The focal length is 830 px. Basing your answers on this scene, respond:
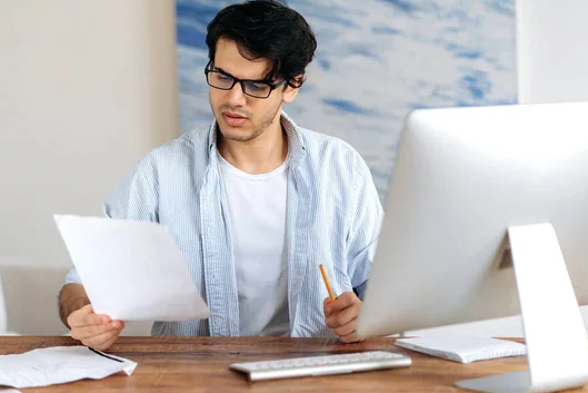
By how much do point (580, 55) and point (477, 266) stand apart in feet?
6.40

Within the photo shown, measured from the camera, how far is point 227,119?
2090mm

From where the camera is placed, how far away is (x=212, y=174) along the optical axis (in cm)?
212

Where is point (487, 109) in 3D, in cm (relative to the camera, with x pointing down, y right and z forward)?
(-13, 28, 122)

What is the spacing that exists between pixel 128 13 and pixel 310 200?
1.28m

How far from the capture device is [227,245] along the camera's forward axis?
6.86 feet

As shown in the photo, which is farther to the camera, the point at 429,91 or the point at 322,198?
the point at 429,91

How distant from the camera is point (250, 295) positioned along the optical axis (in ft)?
6.98

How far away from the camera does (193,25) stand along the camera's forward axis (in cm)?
296

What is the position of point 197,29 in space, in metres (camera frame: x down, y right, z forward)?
(-0.59, -0.34, 2.96)

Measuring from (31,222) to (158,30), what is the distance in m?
0.86

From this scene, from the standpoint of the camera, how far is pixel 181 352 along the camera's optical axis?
160 centimetres

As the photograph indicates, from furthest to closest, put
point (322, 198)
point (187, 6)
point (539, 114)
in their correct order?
1. point (187, 6)
2. point (322, 198)
3. point (539, 114)

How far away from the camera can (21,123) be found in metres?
3.09

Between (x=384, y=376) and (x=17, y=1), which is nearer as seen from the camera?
(x=384, y=376)

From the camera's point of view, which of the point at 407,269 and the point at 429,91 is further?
the point at 429,91

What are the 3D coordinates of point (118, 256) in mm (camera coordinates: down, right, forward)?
(102, -298, 1409)

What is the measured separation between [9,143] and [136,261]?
1881mm

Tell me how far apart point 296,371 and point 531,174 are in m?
0.50

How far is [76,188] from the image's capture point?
3084 millimetres

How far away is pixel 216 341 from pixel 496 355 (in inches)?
22.1

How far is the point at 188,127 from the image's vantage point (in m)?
2.98

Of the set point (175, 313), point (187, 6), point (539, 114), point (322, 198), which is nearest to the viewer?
point (539, 114)
